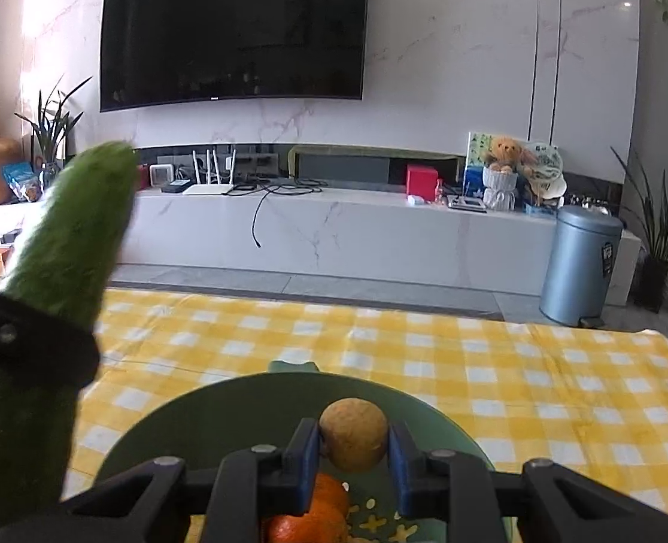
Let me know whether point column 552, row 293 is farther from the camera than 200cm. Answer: No.
